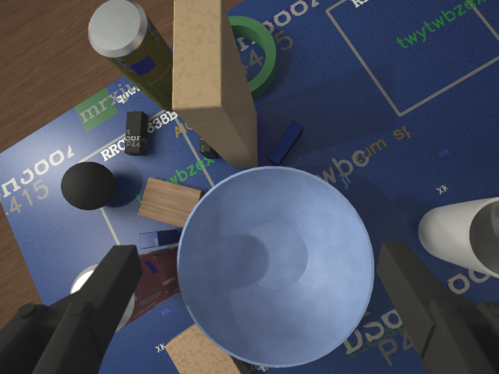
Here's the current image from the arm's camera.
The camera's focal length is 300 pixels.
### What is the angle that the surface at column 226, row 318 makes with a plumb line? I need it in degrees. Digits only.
39

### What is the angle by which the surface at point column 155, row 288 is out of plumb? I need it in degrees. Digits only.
0

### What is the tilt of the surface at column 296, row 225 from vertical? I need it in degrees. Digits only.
56

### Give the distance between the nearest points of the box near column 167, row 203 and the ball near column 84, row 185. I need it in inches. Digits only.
1.3

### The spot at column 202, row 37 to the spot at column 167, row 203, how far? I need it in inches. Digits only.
8.7

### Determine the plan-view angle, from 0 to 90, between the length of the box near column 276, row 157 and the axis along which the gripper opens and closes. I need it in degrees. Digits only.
54

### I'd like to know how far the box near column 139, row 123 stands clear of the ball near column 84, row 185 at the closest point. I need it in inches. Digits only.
1.0

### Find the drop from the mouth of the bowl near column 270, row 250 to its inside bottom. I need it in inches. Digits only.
2.4

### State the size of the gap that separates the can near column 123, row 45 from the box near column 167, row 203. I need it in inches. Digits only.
3.3

